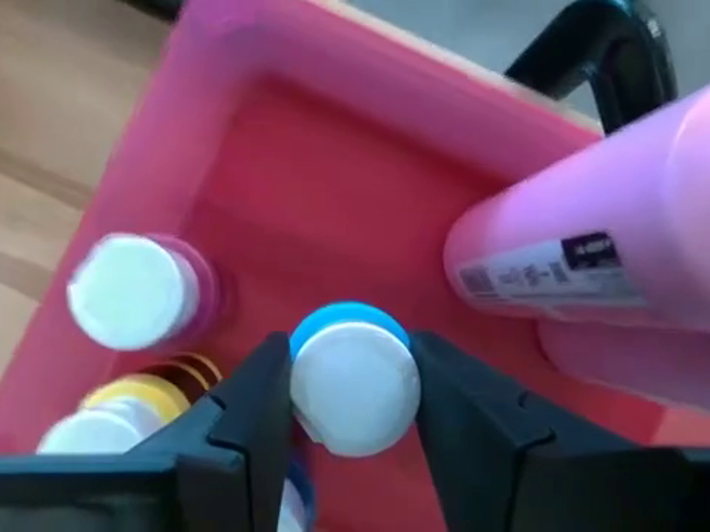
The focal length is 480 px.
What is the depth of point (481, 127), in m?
0.18
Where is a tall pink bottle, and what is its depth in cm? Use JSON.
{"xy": [624, 241], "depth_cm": 9.5}
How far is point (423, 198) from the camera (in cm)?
21.7
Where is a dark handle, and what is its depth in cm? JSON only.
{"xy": [599, 45], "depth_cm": 19.5}
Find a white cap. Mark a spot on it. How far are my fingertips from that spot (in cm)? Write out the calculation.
Where the fingertips would meet: at (356, 346), depth ≈ 10.9 cm
White cap: at (355, 379), depth ≈ 9.3 cm
Ahead = object depth − fingertip depth = 9.3 − 10.9 = -1.6 cm
Right of the fingertips ≈ -0.2 cm
Down from the fingertips ≈ 0.4 cm
Distance = √(ahead² + right² + down²) = √((-1.6)² + (-0.2)² + 0.4²) = 1.7 cm
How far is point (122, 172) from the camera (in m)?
0.15
